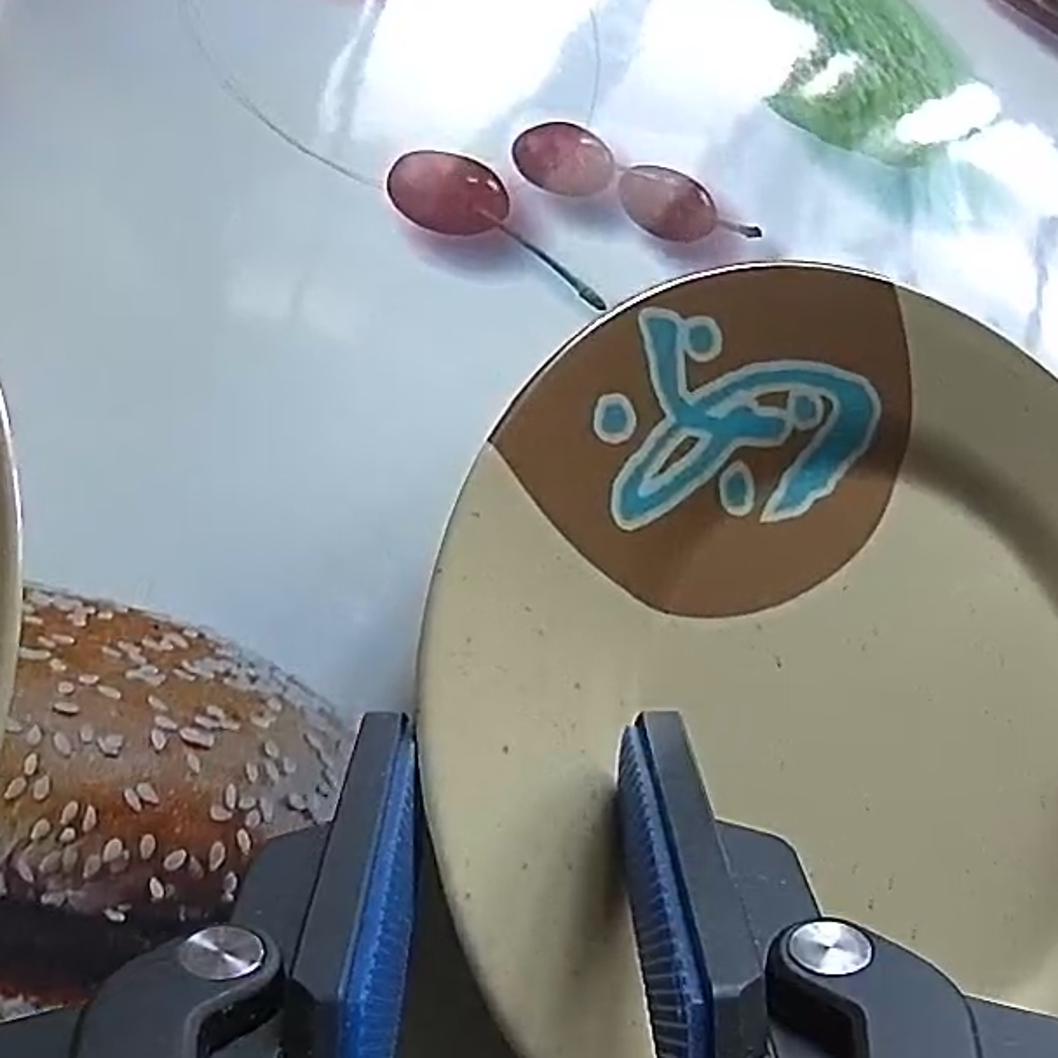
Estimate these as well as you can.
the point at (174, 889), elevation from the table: 0.0 centimetres
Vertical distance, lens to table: 13.2 centimetres
